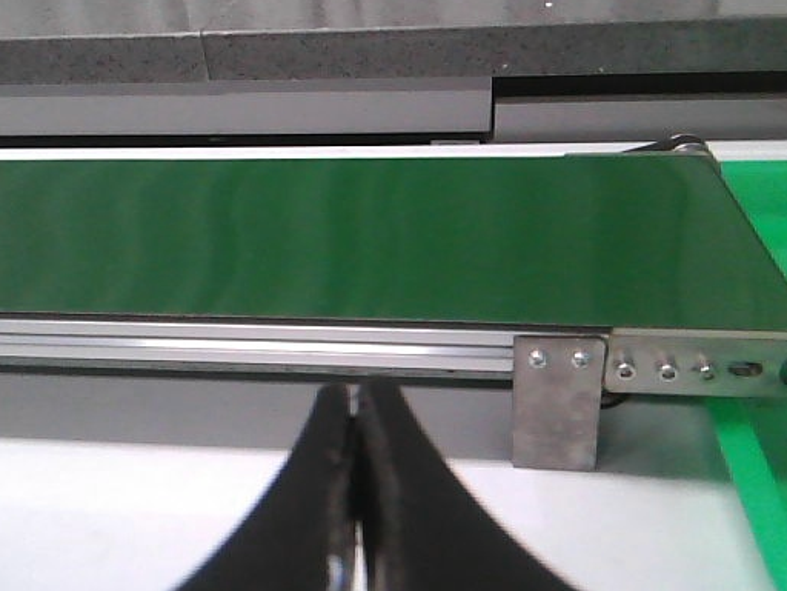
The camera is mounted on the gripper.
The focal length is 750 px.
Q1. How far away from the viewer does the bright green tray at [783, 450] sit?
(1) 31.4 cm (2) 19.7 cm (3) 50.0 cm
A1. (1)

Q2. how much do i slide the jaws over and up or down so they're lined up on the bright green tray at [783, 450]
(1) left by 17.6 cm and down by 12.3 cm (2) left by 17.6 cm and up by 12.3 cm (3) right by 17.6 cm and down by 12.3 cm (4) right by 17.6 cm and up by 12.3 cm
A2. (3)

